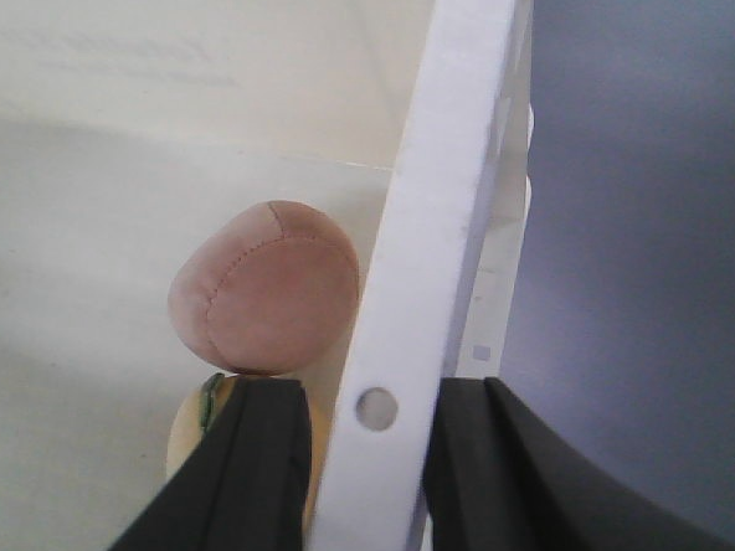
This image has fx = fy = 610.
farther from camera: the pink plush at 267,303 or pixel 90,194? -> Pixel 90,194.
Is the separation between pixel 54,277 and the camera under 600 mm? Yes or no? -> Yes.
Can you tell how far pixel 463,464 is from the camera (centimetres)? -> Roughly 8.8 cm.
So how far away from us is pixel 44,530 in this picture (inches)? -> Roughly 13.3 in.
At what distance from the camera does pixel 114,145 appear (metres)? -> Roughly 0.393 m.
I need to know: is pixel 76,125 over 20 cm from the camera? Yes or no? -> Yes.
